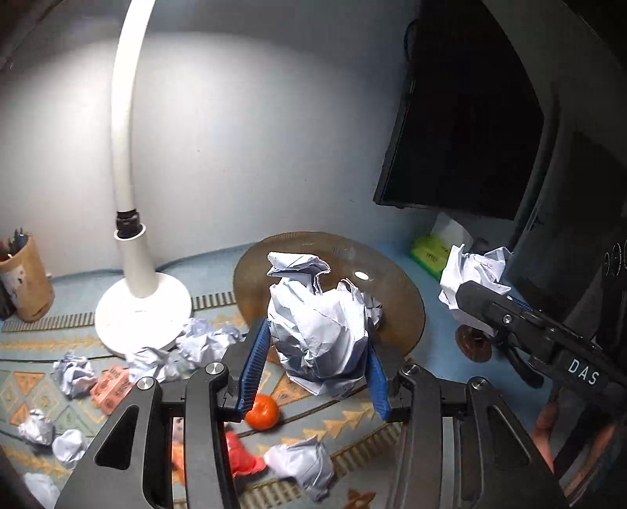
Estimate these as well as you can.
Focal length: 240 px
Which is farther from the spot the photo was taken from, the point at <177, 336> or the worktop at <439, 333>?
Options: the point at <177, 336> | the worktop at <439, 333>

the worktop at <439, 333>

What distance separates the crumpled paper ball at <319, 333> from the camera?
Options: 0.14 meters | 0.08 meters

0.08 meters

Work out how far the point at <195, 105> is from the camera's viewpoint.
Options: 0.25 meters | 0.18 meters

0.25 meters

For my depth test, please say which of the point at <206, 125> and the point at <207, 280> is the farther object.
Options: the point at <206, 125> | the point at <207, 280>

the point at <207, 280>

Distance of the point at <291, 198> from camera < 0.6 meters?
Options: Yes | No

Yes

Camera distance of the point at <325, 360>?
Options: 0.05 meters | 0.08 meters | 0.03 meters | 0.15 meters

0.08 meters

